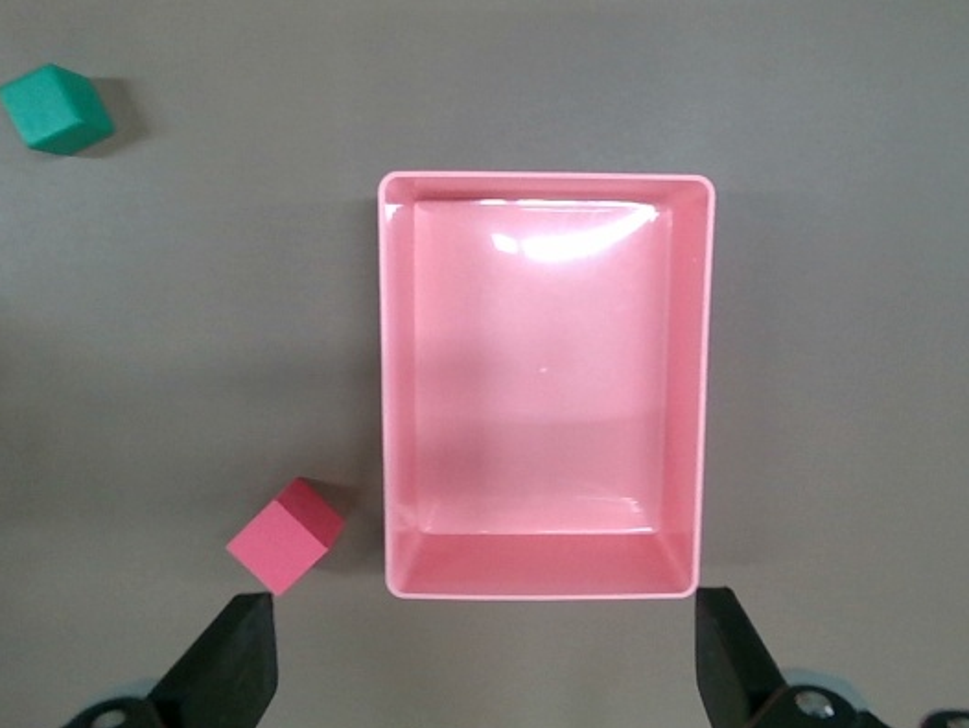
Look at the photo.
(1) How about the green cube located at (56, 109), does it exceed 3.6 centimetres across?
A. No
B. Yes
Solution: B
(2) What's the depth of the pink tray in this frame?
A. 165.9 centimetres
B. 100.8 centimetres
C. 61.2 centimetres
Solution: C
